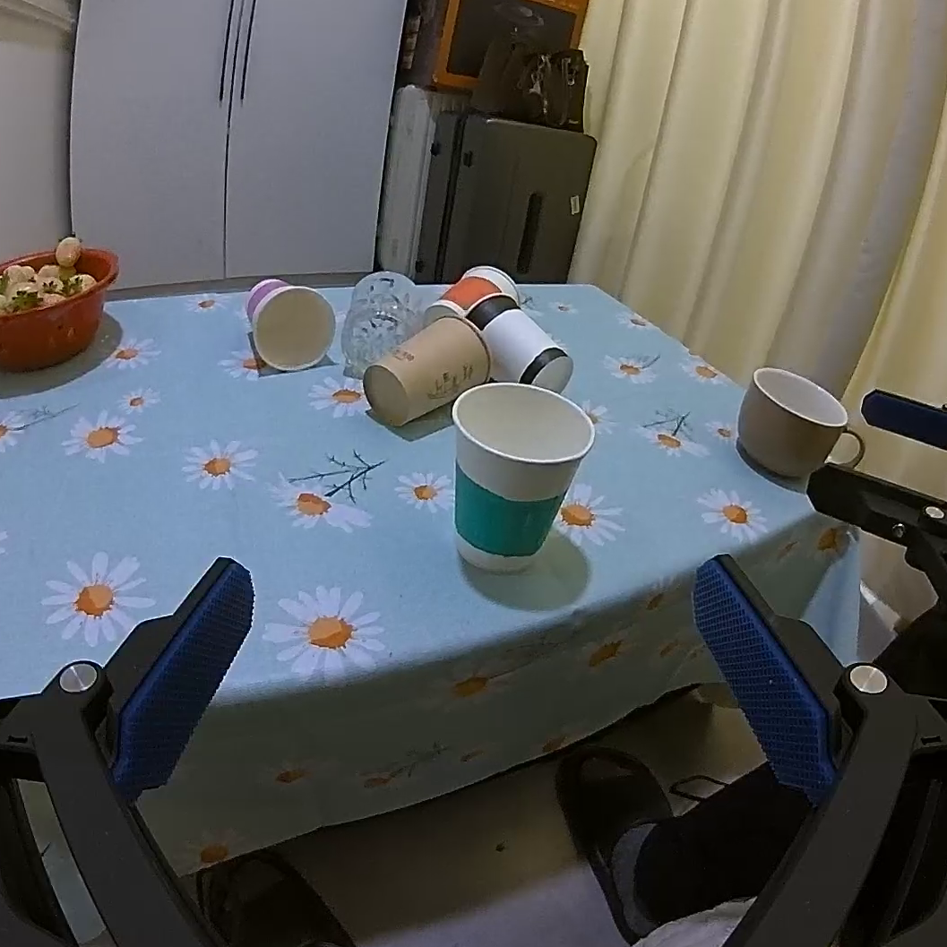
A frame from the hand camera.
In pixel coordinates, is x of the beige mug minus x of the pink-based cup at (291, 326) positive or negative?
positive
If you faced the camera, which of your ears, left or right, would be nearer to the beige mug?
left
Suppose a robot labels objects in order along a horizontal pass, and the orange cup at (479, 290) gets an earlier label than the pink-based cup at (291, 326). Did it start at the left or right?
right
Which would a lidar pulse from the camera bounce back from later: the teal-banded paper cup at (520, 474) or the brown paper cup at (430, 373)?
the brown paper cup
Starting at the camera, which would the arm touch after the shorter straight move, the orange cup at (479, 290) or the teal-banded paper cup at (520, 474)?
the teal-banded paper cup
